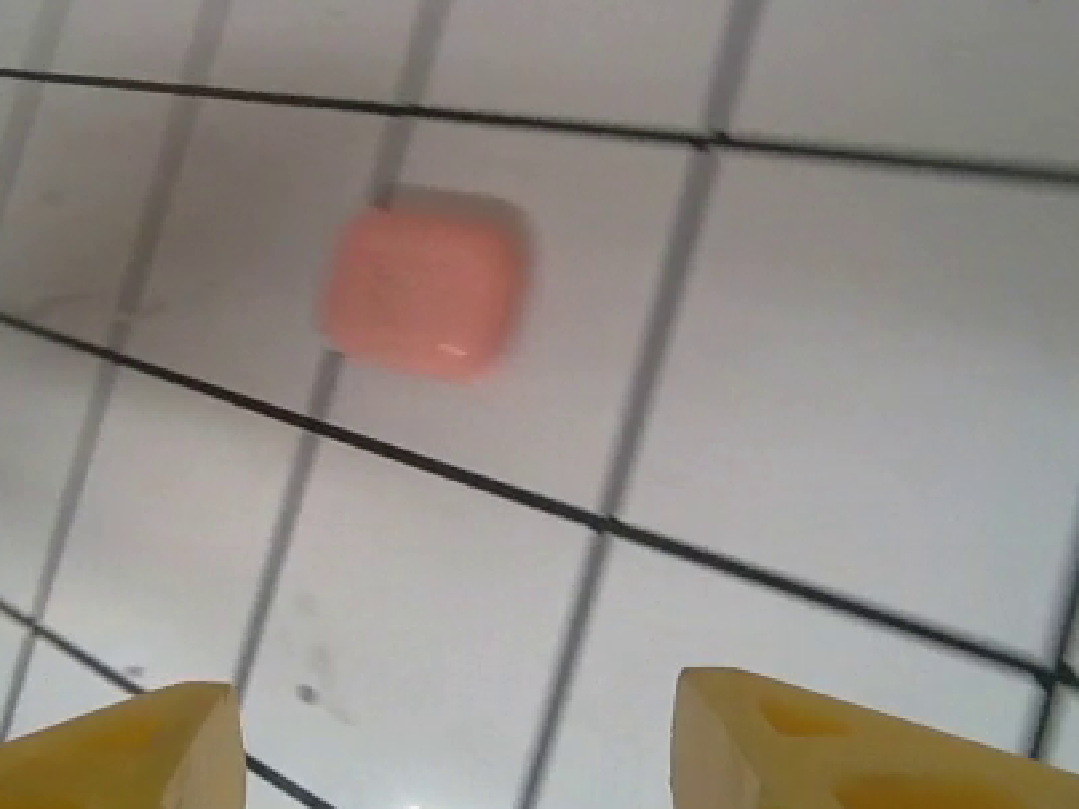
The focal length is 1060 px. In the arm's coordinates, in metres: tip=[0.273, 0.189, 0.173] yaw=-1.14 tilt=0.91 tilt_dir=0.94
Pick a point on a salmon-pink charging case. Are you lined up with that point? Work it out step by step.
Salmon-pink charging case: at (425, 284)
Where the gripper would land if lowered straight down: (862, 687)
Error right in the image ≈ -0.094 m
Error up in the image ≈ 0.105 m
Image right, in the arm's axes = (cos(yaw), sin(yaw)) = (cos(-1.14), sin(-1.14)) = (0.418, -0.909)
Image up, in the arm's axes = (-sin(yaw), cos(yaw)) = (0.909, 0.418)
Move = error right · image right + error up · image up = -0.094 · (0.418, -0.909) + 0.105 · (0.909, 0.418) = (0.056, 0.129) m
New position = tip + move = (0.273, 0.189) + (0.056, 0.129) = (0.329, 0.318) m
Distance to move = √(0.056² + 0.129²) = 0.141 m
Lined up (within 0.02 m)? 0.141 ≥ 0.02, so no
